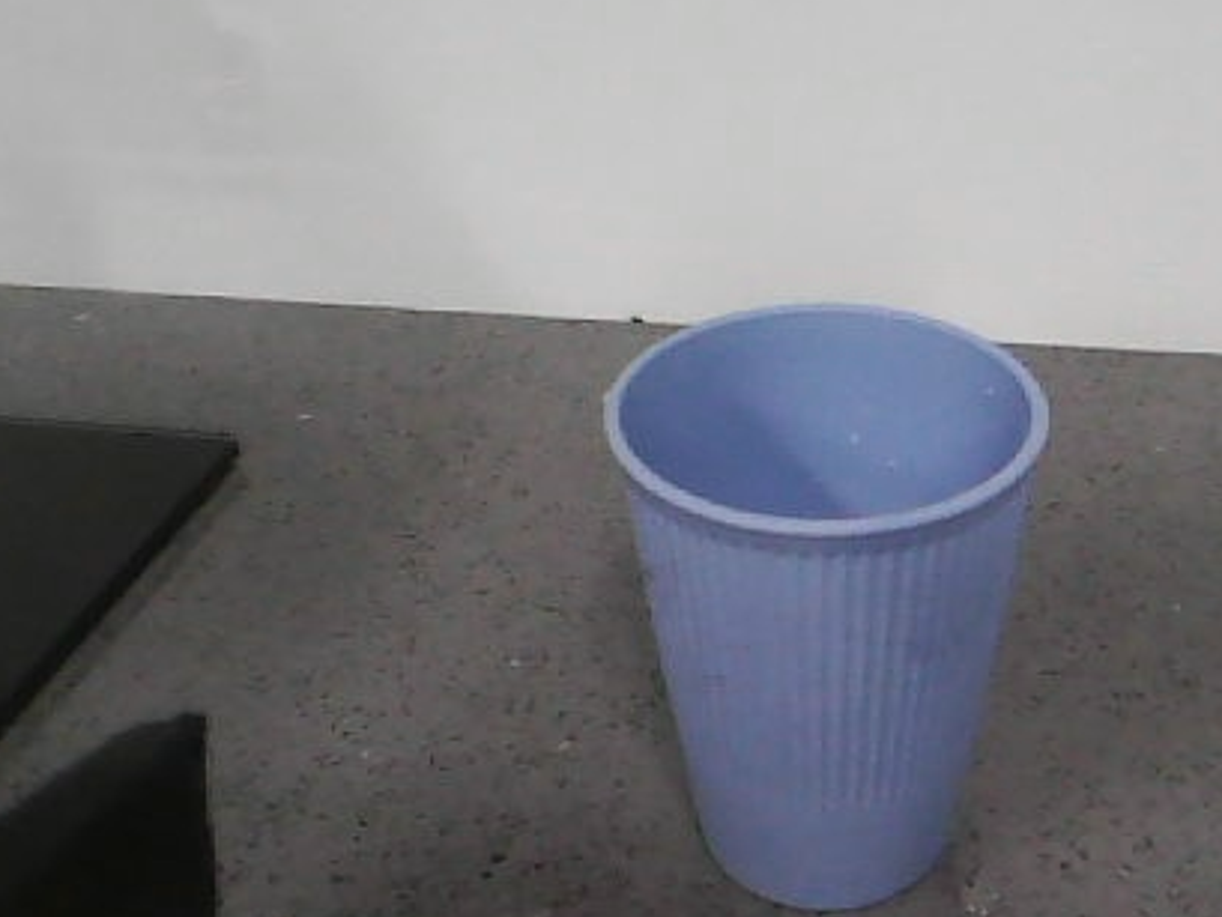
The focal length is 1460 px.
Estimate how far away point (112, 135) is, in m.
0.524
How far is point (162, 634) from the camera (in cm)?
38.8
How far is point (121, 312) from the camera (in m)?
0.546
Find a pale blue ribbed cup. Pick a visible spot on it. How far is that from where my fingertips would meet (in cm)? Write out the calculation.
Where the fingertips would meet: at (793, 819), depth ≈ 11.7 cm
Pale blue ribbed cup: at (829, 461), depth ≈ 31.9 cm
Forward = object depth - fingertip depth = 31.9 - 11.7 = 20.2 cm
Right of the fingertips ≈ 0.9 cm
Down from the fingertips ≈ -2.3 cm
Distance = √(forward² + right² + down²) = √(20.2² + 0.9² + (-2.3)²) = 20.4 cm
